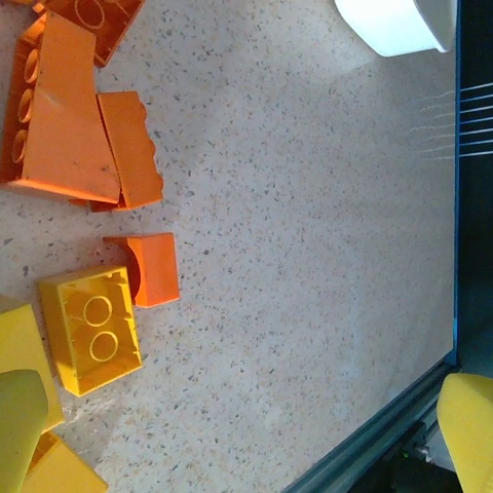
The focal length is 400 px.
**To centre the yellow two-stud brick near 89,329 in the shot, which way should the camera pan, left or right?**
left

**With the gripper at the image centre, which of its sides is more likely to bump the yellow two-stud brick near 89,329, left or right?**
left

